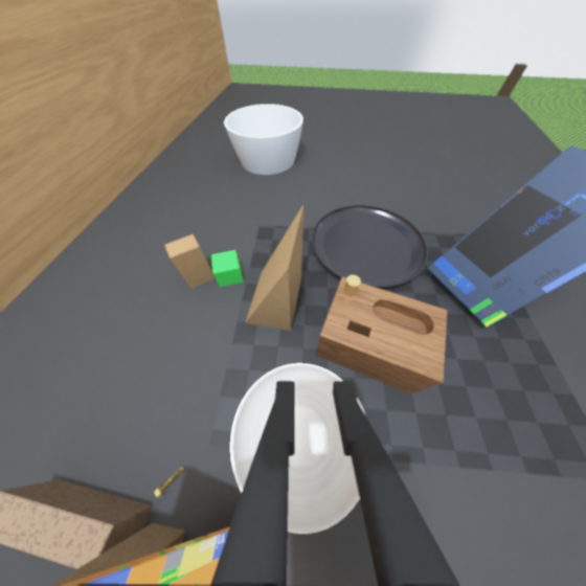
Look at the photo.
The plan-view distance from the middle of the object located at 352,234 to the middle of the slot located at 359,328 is 18 cm.
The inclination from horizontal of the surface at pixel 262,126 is 77 degrees.
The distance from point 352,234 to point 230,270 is 21 cm.
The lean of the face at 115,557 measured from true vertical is 0 degrees.
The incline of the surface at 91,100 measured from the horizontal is 90 degrees.
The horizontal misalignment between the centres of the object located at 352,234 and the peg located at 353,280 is 14 cm.
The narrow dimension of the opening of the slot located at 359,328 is 1 cm.
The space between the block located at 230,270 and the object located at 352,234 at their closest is 12 cm.
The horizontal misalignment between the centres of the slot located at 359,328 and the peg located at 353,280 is 5 cm.
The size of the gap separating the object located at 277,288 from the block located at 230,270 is 2 cm.
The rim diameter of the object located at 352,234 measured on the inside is 18 cm.
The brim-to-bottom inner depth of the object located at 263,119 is 8 cm.
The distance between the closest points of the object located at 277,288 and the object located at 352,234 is 4 cm.
